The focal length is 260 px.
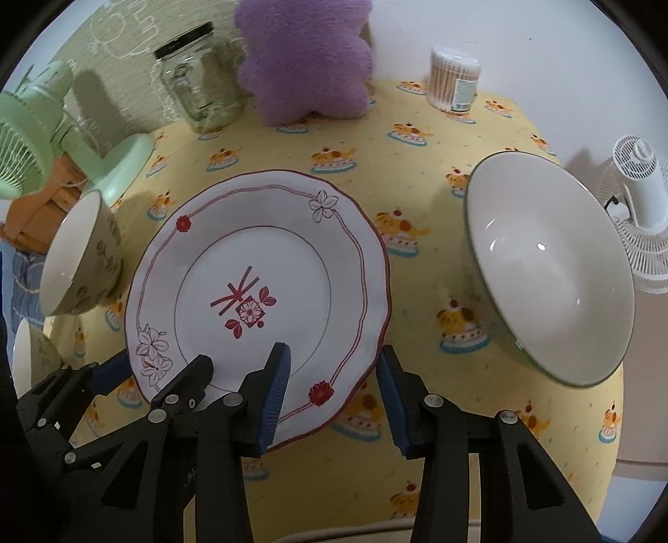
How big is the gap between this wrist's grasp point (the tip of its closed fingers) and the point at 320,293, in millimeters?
40

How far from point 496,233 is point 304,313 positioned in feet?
0.41

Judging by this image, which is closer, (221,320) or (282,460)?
(282,460)

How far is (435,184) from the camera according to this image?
0.593 feet

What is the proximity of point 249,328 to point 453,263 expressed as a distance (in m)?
0.14

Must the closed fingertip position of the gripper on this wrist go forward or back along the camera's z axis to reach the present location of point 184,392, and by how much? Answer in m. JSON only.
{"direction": "back", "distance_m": 0.023}

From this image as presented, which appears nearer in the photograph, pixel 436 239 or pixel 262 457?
pixel 262 457

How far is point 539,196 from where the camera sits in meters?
0.11

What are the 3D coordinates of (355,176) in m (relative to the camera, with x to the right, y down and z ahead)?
(0.019, -0.088, 0.192)

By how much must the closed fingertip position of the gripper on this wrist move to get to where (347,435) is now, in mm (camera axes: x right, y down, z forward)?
(8, 49, 0)

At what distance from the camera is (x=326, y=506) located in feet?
0.37

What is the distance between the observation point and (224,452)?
0.176 ft

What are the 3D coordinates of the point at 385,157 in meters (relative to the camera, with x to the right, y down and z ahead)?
(0.045, -0.109, 0.196)

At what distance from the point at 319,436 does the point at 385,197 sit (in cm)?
16.8

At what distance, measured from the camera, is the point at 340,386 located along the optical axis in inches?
4.32

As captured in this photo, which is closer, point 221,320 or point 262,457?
point 262,457

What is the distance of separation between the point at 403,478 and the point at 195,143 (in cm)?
37.9

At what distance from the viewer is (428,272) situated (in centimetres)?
15.7

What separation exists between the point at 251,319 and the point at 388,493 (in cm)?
13.8

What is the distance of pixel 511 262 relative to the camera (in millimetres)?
130

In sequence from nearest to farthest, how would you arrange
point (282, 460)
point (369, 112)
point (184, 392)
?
point (184, 392) < point (282, 460) < point (369, 112)

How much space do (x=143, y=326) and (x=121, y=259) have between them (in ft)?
0.40

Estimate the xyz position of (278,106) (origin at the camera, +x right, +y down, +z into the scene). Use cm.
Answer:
(-5.3, -17.6, 20.4)

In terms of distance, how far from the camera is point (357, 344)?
11.8 cm

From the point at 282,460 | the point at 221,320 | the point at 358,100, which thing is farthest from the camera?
the point at 358,100

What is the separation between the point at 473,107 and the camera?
0.22 m

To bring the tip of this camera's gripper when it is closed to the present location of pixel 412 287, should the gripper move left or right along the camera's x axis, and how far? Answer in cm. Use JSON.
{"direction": "right", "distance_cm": 4.9}
